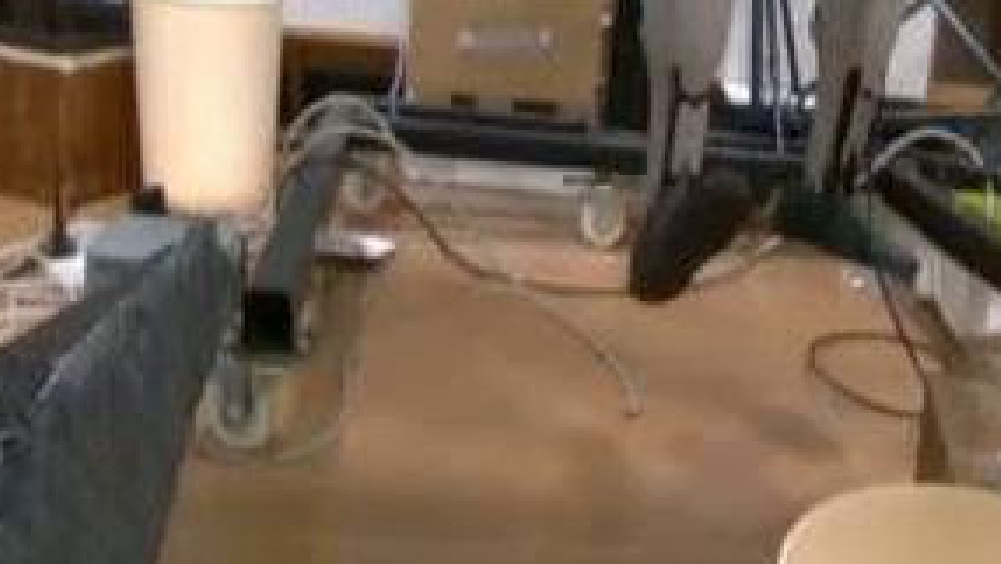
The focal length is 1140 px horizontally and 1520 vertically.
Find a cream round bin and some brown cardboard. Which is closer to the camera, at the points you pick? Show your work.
Cream round bin: pixel (208, 33), depth: about 179.0 cm
Brown cardboard: pixel (509, 26), depth: about 212.9 cm
Depths: 179.0 < 212.9
Answer: cream round bin
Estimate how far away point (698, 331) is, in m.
1.683
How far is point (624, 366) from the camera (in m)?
1.547
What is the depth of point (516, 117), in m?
2.089
